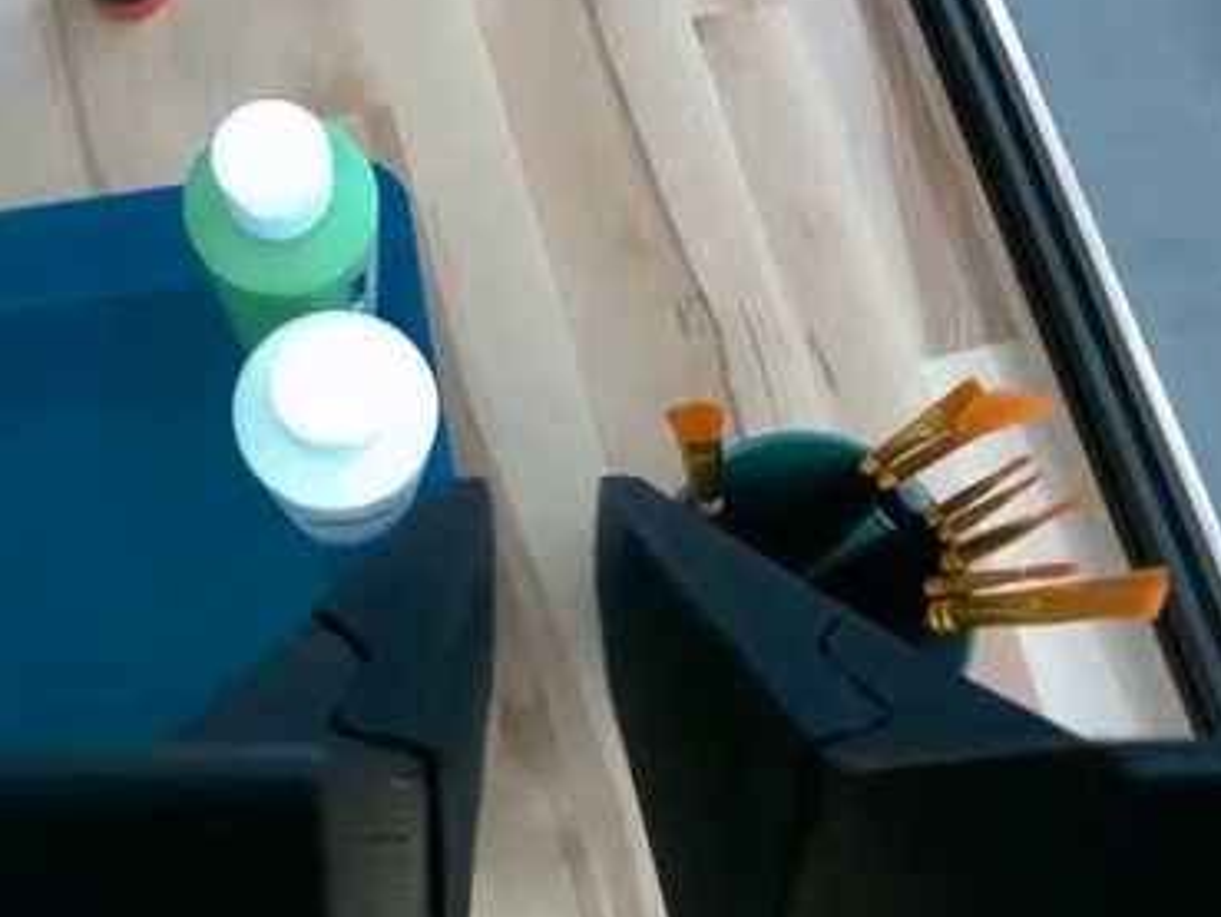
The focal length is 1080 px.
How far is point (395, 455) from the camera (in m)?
0.25
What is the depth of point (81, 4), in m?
0.43
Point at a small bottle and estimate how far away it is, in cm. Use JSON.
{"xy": [332, 388], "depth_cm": 23.5}
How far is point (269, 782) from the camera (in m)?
0.04
